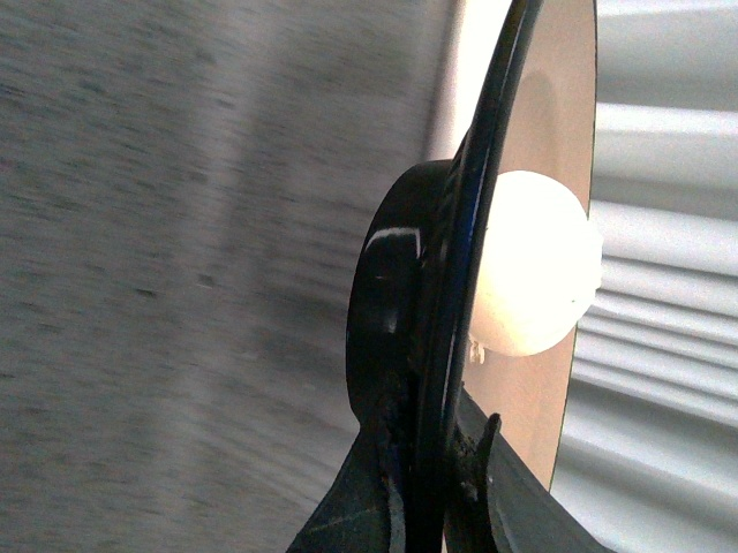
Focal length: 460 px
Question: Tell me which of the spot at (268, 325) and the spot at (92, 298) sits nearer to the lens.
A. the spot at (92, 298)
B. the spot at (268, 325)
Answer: A

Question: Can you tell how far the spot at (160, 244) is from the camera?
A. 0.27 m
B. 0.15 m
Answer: B

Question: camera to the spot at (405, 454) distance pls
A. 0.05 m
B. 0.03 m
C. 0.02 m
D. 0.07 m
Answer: D

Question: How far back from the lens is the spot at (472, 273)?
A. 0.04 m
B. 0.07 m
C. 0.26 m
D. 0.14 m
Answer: B

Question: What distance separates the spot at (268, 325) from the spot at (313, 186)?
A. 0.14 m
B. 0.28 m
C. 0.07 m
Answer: C

